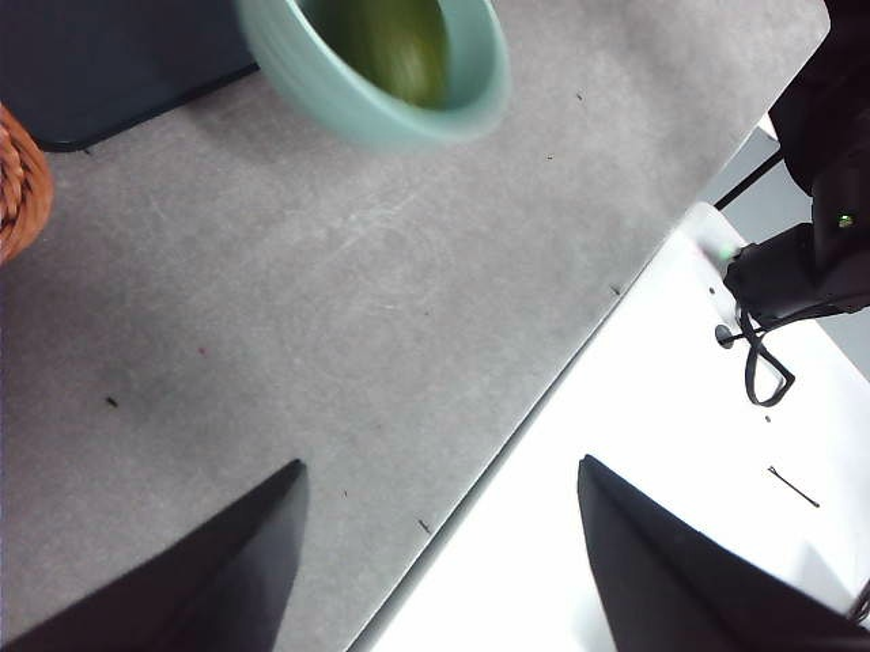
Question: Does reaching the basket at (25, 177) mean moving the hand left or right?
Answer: left

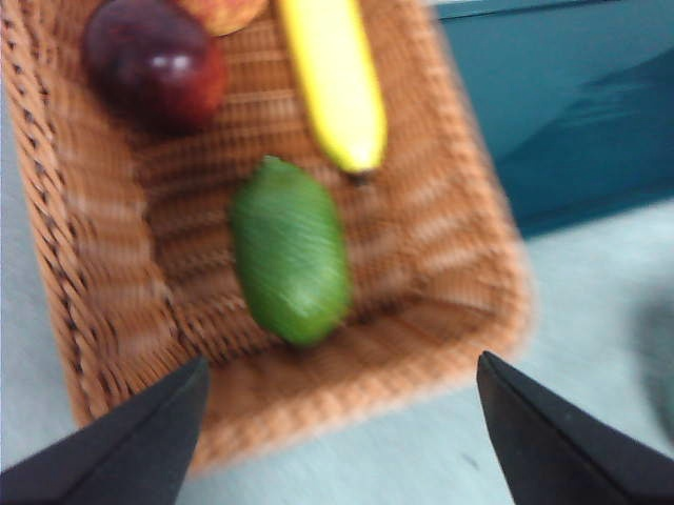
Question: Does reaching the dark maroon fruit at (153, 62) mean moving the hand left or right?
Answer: left

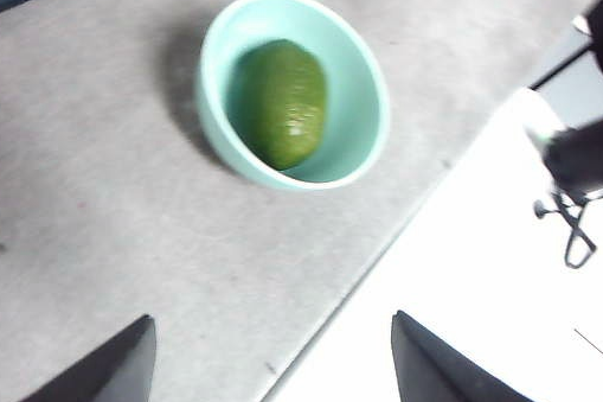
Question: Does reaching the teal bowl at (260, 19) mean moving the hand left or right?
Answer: left

